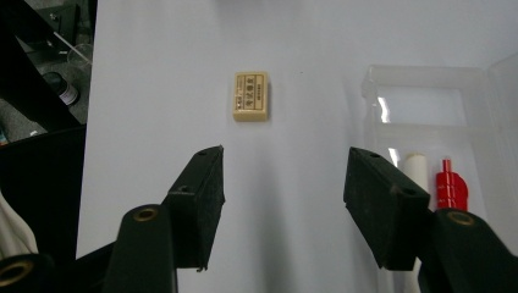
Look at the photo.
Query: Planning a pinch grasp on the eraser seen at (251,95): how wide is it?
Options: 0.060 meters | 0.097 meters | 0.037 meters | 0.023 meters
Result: 0.023 meters
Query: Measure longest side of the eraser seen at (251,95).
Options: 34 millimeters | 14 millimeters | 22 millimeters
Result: 34 millimeters
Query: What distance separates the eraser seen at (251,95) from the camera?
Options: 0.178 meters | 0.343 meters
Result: 0.178 meters
